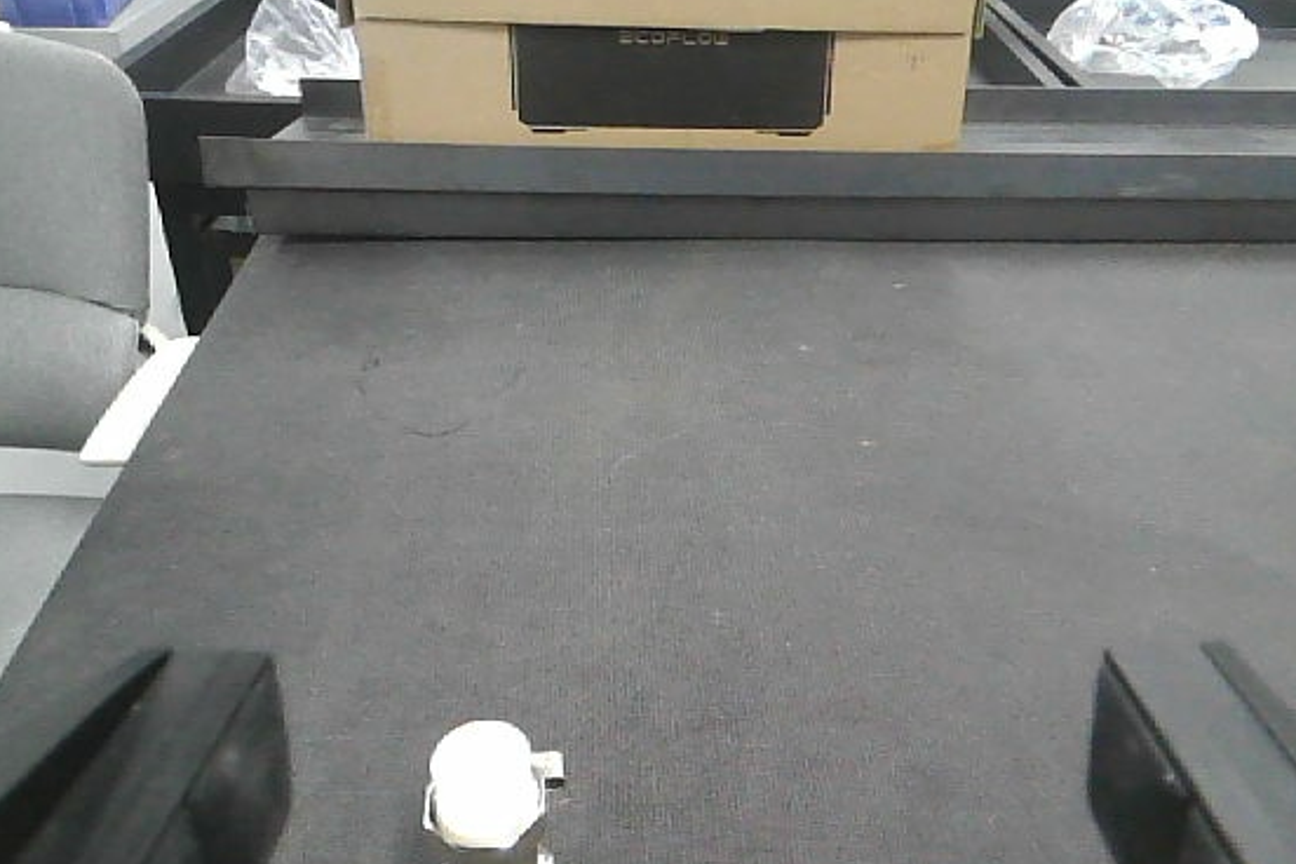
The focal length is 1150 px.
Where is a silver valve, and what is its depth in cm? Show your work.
Position in the image: (487, 778)
Endpoints: (437, 843), (547, 851)
Apparent span = √((547 - 437)² + (851 - 843)²) = 110 px
Actual span ≈ 3.8 cm
Distance = focal length × actual span / apparent span = 1150 × 3.8 / 110 = 39.7 cm
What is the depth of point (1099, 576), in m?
0.603
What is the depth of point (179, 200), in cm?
122.8
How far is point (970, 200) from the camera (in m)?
0.921
